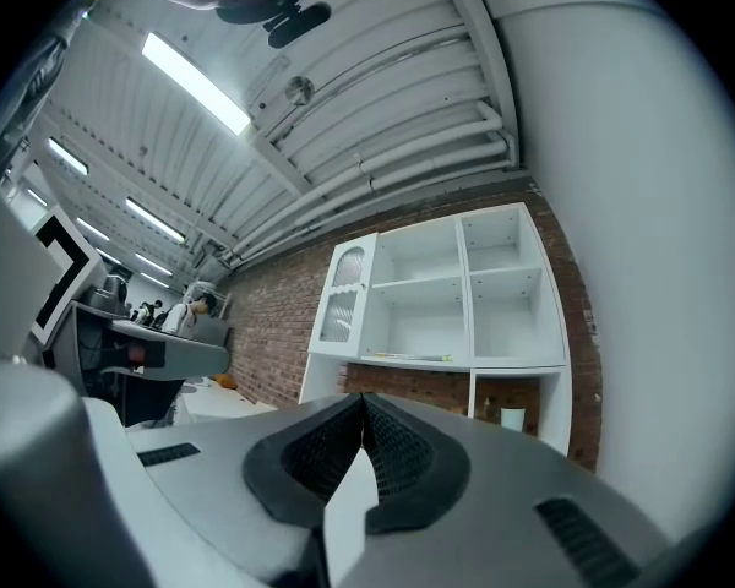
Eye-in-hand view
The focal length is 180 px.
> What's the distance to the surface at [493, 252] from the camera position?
around 83.4 cm
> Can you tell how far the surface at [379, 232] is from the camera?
around 146.2 cm
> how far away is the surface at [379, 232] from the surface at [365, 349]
around 103.5 cm
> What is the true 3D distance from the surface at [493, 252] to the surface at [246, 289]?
around 293.0 cm
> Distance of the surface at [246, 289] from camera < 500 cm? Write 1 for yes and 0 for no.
1
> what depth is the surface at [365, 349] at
around 74.6 cm
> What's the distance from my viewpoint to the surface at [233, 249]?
around 236.6 cm
